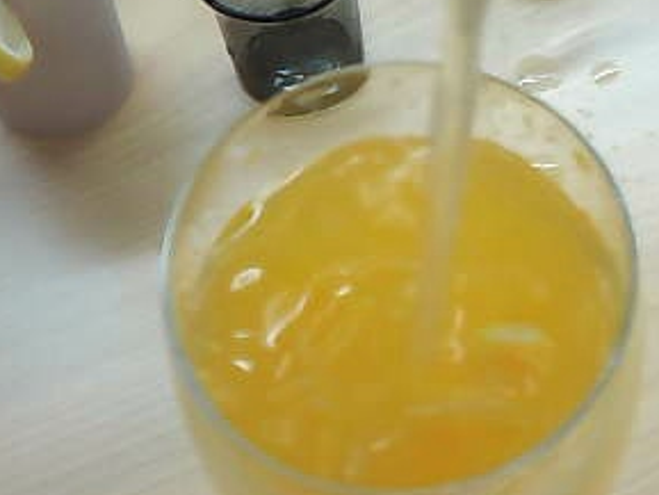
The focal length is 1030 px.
Next: depth of the point at [208, 92] minus depth of the point at [21, 10].
3.1 inches.

How far into the scene is the point at [126, 85], counting from the camera?
15.6 inches.

Let me know the depth of the point at [103, 484].
13.3 inches.

